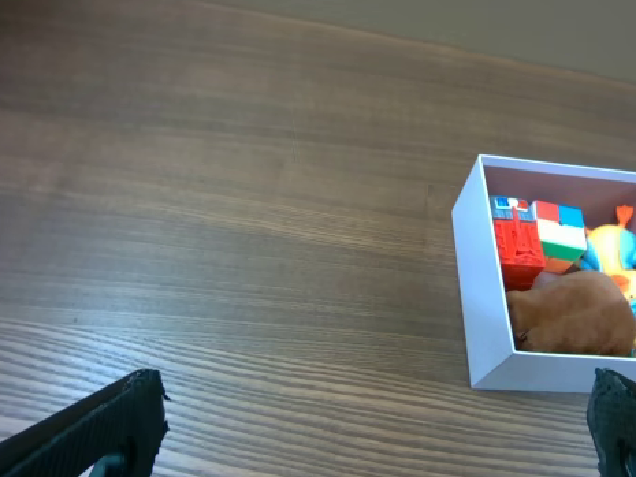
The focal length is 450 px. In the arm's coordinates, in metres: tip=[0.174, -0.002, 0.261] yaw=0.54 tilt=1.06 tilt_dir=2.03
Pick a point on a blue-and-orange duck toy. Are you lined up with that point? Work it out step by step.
Blue-and-orange duck toy: at (614, 254)
Going straight down, the gripper lands: below the image
Offset right in the image: about 0.267 m
Offset up in the image: about 0.204 m
Image right, in the arm's axes = (cos(yaw), sin(yaw)) = (cos(0.54), sin(0.54)) = (0.858, 0.514)
Image up, in the arm's axes = (-sin(yaw), cos(yaw)) = (-0.514, 0.858)
Move = offset right * image right + offset up * image up = 0.267 * (0.858, 0.514) + 0.204 * (-0.514, 0.858) = (0.124, 0.312) m
New position = tip + move = (0.174, -0.002) + (0.124, 0.312) = (0.298, 0.310) m
Length of the move = sqrt(0.124^2 + 0.312^2) = 0.336 m
Lined up (within 0.02 m)? 0.336 >= 0.02, so no
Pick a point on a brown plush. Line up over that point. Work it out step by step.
Brown plush: at (572, 316)
Going straight down, the gripper lands: below the image
Offset right in the image: about 0.186 m
Offset up in the image: about 0.121 m
Image right, in the arm's axes = (cos(yaw), sin(yaw)) = (cos(0.54), sin(0.54)) = (0.858, 0.514)
Image up, in the arm's axes = (-sin(yaw), cos(yaw)) = (-0.514, 0.858)
Move = offset right * image right + offset up * image up = 0.186 * (0.858, 0.514) + 0.121 * (-0.514, 0.858) = (0.097, 0.199) m
New position = tip + move = (0.174, -0.002) + (0.097, 0.199) = (0.271, 0.197) m
Length of the move = sqrt(0.097^2 + 0.199^2) = 0.221 m
Lined up before moving (within 0.02 m)? 0.221 >= 0.02, so no
